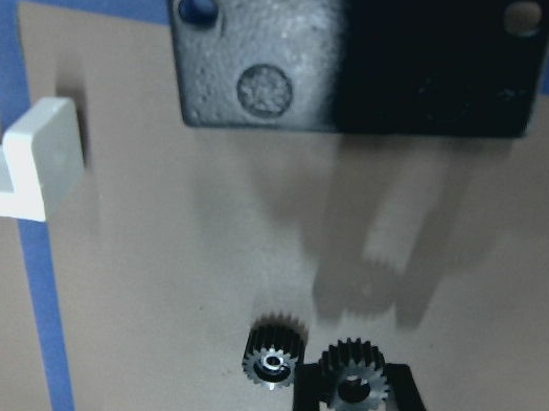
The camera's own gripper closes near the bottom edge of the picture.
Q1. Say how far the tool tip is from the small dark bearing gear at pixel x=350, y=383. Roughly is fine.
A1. 1 centimeter

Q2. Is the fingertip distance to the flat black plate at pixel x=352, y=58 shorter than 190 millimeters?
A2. Yes

